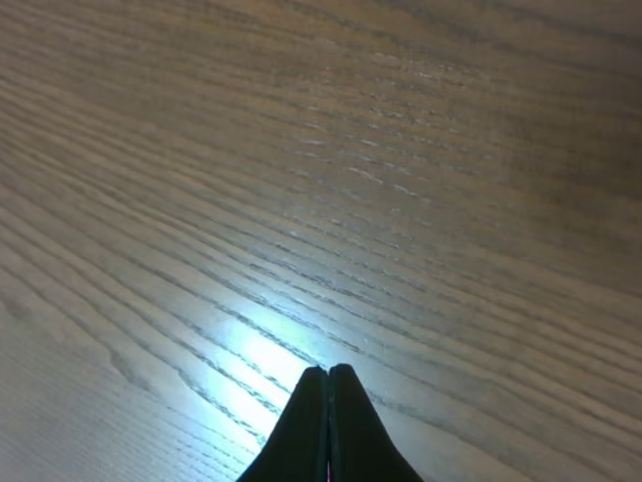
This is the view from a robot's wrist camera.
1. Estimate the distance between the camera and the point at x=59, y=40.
That's 9.0 inches.
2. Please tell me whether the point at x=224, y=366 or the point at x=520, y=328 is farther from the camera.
The point at x=224, y=366.
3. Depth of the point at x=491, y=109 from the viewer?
The depth is 6.4 inches.
